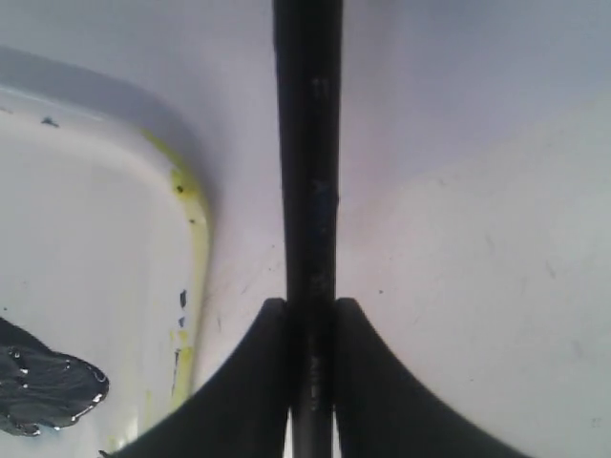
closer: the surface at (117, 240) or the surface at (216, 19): the surface at (216, 19)
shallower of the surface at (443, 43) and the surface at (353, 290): the surface at (443, 43)
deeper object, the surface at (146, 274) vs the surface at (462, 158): the surface at (146, 274)
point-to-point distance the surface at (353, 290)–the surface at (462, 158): 2.1 inches
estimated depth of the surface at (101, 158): 5.1 inches
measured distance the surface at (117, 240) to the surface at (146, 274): 0.6 inches
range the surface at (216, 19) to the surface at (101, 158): 2.0 inches
